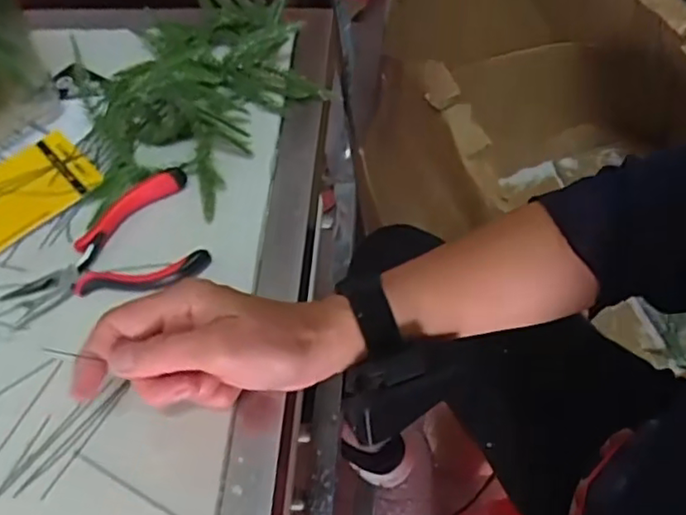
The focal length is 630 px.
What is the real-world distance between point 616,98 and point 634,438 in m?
1.122

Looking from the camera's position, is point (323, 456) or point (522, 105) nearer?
point (323, 456)

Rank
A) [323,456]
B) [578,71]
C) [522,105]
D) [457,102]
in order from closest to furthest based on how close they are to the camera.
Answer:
[323,456] → [457,102] → [578,71] → [522,105]

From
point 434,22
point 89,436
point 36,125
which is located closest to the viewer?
point 89,436

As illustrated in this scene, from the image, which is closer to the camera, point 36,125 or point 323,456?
point 36,125

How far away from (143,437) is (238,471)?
0.193ft

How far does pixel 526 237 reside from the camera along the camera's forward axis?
1.220 feet

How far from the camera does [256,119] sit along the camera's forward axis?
50.1 cm

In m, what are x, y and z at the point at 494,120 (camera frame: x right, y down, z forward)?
(0.357, -0.322, 1.448)

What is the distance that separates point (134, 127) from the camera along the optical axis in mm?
514

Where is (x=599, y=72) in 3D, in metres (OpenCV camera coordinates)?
(0.529, -0.382, 1.245)

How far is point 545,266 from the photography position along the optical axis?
376 millimetres

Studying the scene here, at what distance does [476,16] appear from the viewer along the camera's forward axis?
1.151m

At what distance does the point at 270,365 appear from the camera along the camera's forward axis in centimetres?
34.2

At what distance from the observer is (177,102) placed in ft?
1.514

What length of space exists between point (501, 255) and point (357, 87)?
1.078m

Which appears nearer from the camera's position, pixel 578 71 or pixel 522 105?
pixel 578 71

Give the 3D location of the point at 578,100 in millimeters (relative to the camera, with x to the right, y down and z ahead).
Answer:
(520, -347, 1339)

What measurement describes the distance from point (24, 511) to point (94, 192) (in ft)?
0.707

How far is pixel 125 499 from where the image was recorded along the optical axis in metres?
0.369

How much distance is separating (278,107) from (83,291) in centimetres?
19.9

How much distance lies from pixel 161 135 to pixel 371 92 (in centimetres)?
97.4

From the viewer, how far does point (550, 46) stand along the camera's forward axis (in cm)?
121.9
